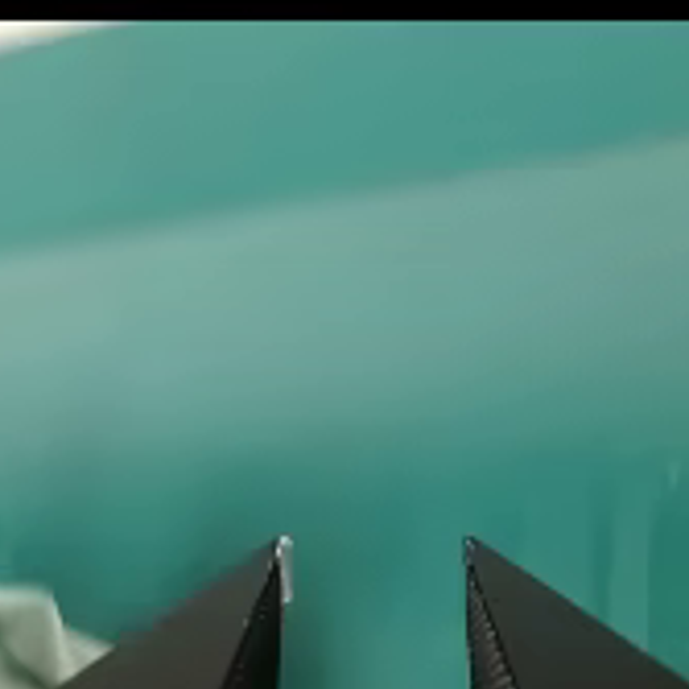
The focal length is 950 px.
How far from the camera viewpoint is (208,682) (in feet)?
0.381

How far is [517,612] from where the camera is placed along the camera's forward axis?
13.4cm

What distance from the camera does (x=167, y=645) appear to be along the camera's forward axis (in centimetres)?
12.0

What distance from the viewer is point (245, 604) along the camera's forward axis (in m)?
0.136

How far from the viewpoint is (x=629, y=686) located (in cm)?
10.8

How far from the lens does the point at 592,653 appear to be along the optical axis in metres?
0.117

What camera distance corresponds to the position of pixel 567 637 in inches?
4.81

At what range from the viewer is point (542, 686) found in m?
0.115

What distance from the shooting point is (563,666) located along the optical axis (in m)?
0.115
